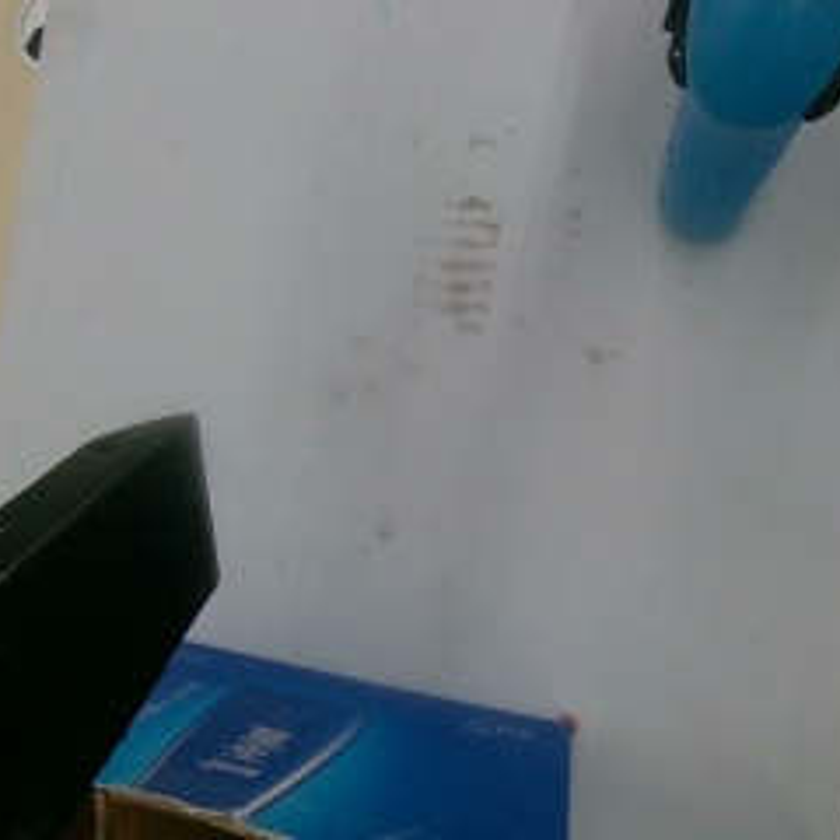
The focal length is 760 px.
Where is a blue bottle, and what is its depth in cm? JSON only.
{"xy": [768, 47], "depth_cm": 22.8}
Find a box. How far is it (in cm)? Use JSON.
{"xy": [274, 750], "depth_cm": 30.0}
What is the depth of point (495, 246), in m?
0.40
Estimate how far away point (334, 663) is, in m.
0.40
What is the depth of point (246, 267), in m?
0.42
